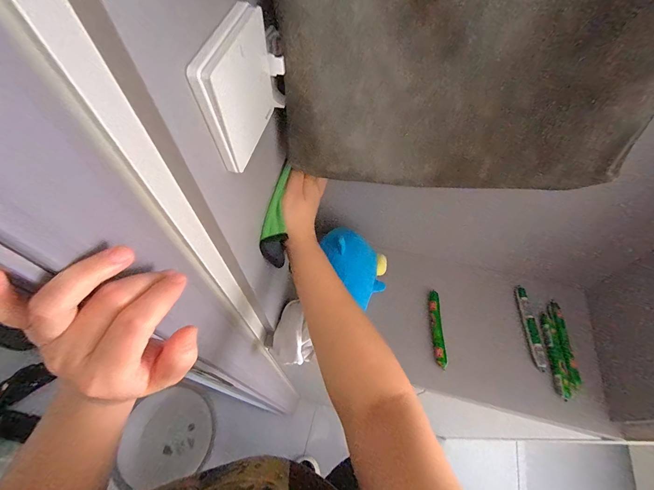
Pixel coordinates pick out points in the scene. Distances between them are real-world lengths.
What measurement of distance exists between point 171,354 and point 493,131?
0.343 meters

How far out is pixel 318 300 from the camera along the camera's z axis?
1.202 ft

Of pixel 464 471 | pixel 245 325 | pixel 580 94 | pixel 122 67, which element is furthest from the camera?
pixel 464 471

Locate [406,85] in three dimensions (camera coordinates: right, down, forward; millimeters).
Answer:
(74, -150, 291)

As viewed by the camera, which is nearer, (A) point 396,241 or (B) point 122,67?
(B) point 122,67

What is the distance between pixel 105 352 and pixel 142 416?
1521mm

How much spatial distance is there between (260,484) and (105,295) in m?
0.185

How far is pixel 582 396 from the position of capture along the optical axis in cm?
54.0

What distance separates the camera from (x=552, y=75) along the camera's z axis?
0.261m

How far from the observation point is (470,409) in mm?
1178

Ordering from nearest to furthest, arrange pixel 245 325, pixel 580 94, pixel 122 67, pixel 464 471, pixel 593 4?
pixel 122 67, pixel 593 4, pixel 580 94, pixel 245 325, pixel 464 471

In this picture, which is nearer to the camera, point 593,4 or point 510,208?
point 593,4

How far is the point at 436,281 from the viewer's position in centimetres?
65.1

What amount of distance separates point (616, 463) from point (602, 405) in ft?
3.399

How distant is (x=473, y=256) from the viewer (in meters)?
0.627

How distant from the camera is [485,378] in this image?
554 mm

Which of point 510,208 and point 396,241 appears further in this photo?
point 396,241

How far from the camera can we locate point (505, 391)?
0.534 m

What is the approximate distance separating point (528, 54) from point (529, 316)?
1.529 ft

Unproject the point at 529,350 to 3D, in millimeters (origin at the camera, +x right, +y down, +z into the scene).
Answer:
(353, 185, 541)

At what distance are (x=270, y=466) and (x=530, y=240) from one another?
570mm

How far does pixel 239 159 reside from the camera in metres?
0.247

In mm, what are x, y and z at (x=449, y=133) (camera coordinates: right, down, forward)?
(130, -117, 328)
